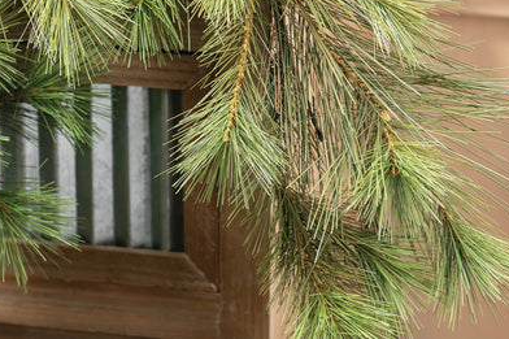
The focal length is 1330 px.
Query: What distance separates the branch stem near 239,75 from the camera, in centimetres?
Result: About 75.9 centimetres.
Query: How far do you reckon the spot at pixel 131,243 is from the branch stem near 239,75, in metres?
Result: About 0.219 metres.
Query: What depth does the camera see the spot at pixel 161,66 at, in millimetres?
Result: About 873 millimetres.
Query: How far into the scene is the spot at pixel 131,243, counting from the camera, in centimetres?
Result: About 92.4 centimetres.
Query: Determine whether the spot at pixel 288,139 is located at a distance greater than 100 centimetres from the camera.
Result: No.
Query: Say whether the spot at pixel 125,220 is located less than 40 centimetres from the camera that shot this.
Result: No.
